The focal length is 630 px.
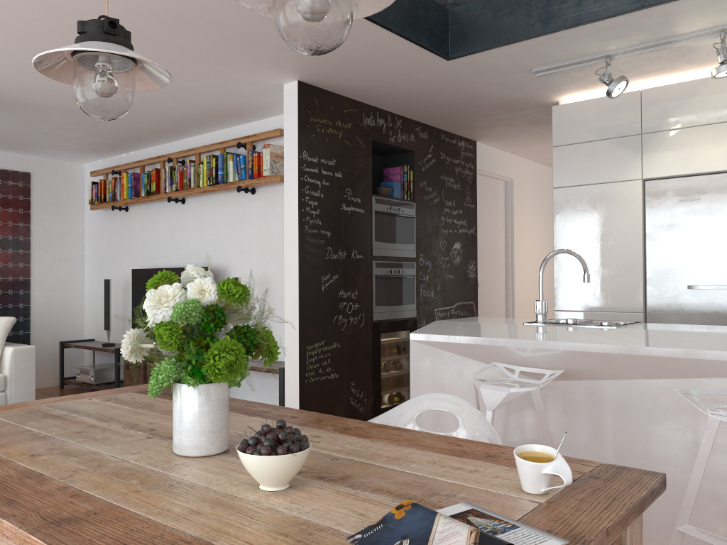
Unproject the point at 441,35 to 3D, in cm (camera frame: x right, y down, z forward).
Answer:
(47, -143, 379)

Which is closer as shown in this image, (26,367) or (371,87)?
(371,87)

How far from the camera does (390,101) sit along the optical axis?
189 inches

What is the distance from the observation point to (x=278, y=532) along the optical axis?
101 cm

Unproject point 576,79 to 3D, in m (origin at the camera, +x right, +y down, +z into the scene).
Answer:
(1.46, -1.32, 4.31)

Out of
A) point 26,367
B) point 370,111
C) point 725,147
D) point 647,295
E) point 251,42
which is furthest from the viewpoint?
point 26,367

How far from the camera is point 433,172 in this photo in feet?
18.3

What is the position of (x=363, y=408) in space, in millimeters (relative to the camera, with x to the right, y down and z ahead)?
(-3, 1031, 4773)

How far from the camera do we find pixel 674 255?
4.19 meters

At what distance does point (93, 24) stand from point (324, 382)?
3.09 metres

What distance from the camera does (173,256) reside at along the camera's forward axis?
611cm

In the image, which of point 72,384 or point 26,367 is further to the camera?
point 72,384

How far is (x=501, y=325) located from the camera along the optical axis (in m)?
3.33

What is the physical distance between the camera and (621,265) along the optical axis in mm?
4391

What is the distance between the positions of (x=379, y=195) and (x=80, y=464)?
12.4 feet

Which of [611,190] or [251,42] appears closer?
[251,42]

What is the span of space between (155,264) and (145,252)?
227mm

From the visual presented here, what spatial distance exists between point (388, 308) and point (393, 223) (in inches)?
27.0

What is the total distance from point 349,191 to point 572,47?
70.9 inches

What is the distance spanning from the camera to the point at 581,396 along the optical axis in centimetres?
273

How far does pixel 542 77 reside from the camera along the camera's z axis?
4257 millimetres

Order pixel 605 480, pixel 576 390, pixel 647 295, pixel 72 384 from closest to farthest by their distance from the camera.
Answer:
pixel 605 480 < pixel 576 390 < pixel 647 295 < pixel 72 384

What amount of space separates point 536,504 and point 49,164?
7.09 meters
